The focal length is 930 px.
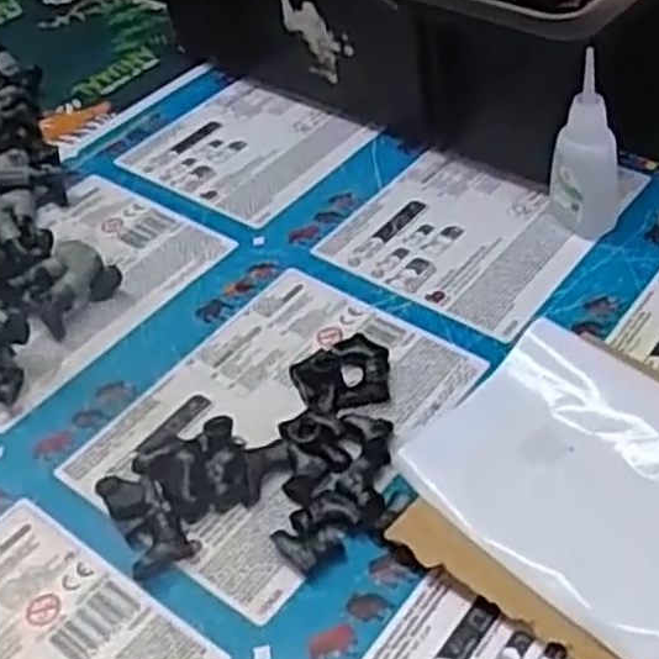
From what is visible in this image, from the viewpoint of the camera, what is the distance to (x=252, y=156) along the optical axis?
0.493 metres

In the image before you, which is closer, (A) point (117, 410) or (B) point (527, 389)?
(B) point (527, 389)

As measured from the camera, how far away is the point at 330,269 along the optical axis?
16.54 inches

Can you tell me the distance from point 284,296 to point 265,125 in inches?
5.59

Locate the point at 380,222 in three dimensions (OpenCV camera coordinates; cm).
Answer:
(2.4, -5.1, 44.0)

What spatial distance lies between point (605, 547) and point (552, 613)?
0.028 metres

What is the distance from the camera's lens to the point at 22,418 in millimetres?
382

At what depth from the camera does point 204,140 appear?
50.4cm

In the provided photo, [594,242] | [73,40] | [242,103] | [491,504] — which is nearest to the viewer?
[491,504]

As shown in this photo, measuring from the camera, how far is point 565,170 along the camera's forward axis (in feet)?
1.308

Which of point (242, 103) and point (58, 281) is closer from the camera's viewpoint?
point (58, 281)

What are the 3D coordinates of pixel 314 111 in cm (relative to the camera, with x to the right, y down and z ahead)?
(-0.9, -12.1, 50.9)

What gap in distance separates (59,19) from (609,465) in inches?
19.32

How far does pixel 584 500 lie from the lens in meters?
0.306

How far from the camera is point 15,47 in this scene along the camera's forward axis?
588mm

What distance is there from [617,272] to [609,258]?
0.035ft

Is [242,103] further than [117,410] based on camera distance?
Yes

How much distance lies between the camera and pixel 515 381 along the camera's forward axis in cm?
33.9

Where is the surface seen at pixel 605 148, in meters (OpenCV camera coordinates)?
(0.116, -0.076, 0.379)

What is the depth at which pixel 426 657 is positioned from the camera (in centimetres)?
29.0

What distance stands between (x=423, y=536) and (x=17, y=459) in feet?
0.534

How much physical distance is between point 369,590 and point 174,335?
150 mm

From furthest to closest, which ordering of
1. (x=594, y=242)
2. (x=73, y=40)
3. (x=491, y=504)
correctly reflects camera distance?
(x=73, y=40) > (x=594, y=242) > (x=491, y=504)
